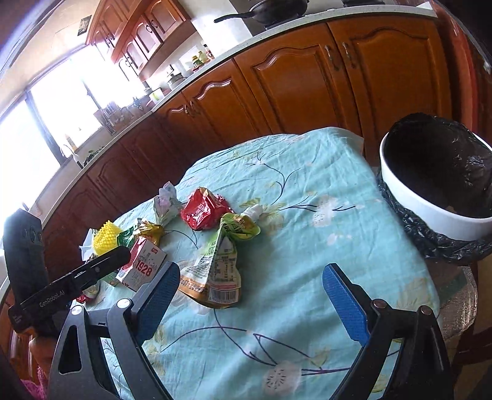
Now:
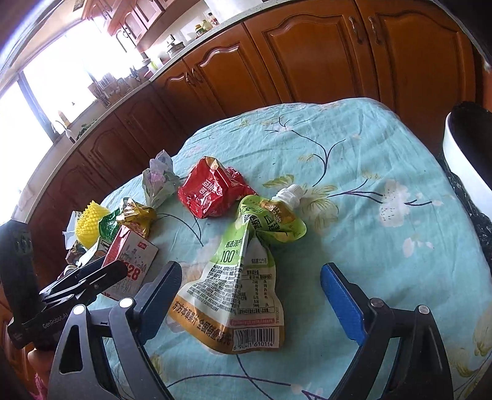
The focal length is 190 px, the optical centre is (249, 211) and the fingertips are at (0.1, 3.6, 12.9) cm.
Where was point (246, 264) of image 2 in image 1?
[220, 252]
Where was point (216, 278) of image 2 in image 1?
[204, 263]
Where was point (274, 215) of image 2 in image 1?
[239, 224]
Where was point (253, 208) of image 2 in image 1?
[226, 219]
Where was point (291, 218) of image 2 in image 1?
[251, 225]
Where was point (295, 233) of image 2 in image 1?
[253, 234]
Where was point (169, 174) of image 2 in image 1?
[174, 200]
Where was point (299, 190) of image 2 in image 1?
[260, 208]
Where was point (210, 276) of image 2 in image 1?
[200, 262]
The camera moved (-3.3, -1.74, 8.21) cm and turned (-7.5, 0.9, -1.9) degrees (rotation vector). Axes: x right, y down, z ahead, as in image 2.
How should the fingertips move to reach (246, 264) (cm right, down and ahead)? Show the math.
Match in image 1: (220, 252)
Lens distortion: small
Corrected for the turn = (220, 252) rotated by (7.5, -0.9, 1.9) degrees = (217, 226)
Disparity in y = 226 − 264 = -38 px
Pixels from centre = 226 − 211 = 15 px
Depth = (focal length × move down − pixels from centre × move ahead) ÷ disparity = (190 × (-1.74) − 15 × 8.21) ÷ (-38) = (-330.6 − 123.15) ÷ (-38) = -453.75 ÷ (-38) = 11.9 cm
Right of the camera = (x − centre x) × depth ÷ focal length = (246 − 249) × 11.9 ÷ 190 = -0.2 cm
Down from the camera = (y − centre y) × depth ÷ focal length = (264 − 211) × 11.9 ÷ 190 = 3.3 cm
From the fingertips = (right, down, depth) − fingertips = (-0.2, 3.3, 11.9) − (0.1, 3.6, 12.9) = (-0.3, -0.3, -1.0) cm
Between the fingers? yes
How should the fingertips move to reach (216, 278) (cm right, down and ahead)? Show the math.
Match in image 1: (204, 263)
Lens distortion: small
Corrected for the turn = (204, 263) rotated by (7.5, -0.9, 1.9) degrees = (201, 236)
Disparity in y = 236 − 278 = -42 px
Pixels from centre = 236 − 211 = 25 px
Depth = (focal length × move down − pixels from centre × move ahead) ÷ disparity = (190 × (-1.74) − 25 × 8.21) ÷ (-42) = (-330.6 − 205.25) ÷ (-42) = -535.85 ÷ (-42) = 12.8 cm
Right of the camera ≈ -2.3 cm
Down from the camera ≈ 4.8 cm
From the fingertips = (right, down, depth) − fingertips = (-2.3, 4.8, 12.8) − (0.1, 3.6, 12.9) = (-2.4, 1.2, -0.1) cm
Between the fingers? maybe
